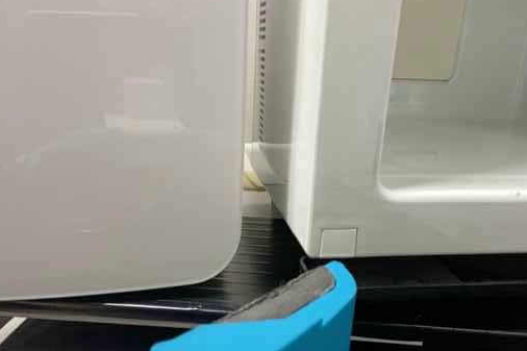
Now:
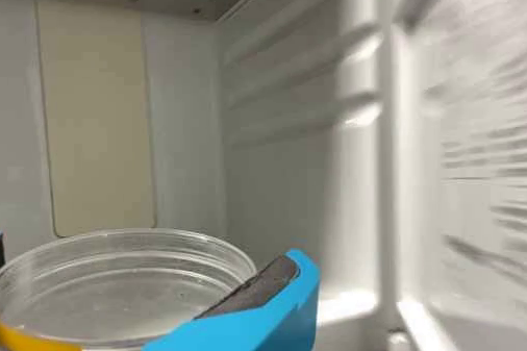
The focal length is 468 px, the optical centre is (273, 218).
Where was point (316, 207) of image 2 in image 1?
out of view
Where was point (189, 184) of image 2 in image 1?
[494, 37]
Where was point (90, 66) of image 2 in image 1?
out of view
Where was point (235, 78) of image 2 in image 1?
out of view
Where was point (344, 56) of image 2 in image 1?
out of view
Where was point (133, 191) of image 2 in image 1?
[439, 38]
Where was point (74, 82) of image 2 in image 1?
out of view
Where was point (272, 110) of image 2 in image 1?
out of view
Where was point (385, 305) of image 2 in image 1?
out of view
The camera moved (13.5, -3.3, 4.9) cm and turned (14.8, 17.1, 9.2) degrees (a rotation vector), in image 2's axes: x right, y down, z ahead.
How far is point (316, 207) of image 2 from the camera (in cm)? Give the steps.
Same point in image 1: out of view, so can't triangulate
Depth by eye ~ 35.4 cm
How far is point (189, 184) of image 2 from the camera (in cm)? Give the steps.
Same point in image 1: (494, 37)
Lens distortion: small
Without the rotation = (494, 37) rotated by (-14.8, -17.1, -9.2) degrees = (314, 157)
Shift in x = 314 - 189 = 125 px
Pixels from centre = 314 - 273 = 41 px
Depth = (focal length * move right - pixels from centre * move ahead) / shift = (468 * 13.5 - 41 * 4.9) / 125 = (6318 - 200.9) / 125 = 6117.1 / 125 = 48.9 cm
